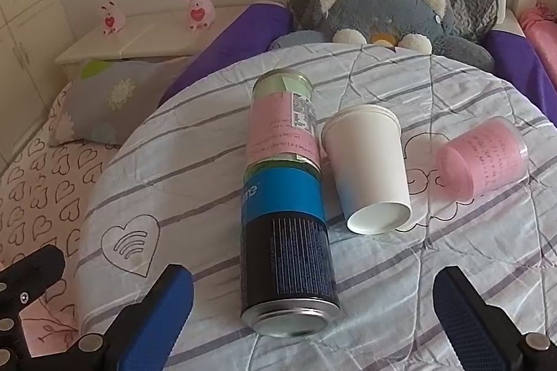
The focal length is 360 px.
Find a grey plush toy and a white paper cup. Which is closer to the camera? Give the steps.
Grey plush toy: at (409, 13), depth ~ 87.5 cm
White paper cup: at (361, 140), depth ~ 28.7 cm
Comparison: 28.7 < 87.5
Closer to the camera: white paper cup
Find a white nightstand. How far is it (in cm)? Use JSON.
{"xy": [157, 34], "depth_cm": 126.0}
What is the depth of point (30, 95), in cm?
144.2
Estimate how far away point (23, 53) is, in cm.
133.0
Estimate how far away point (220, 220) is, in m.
0.311
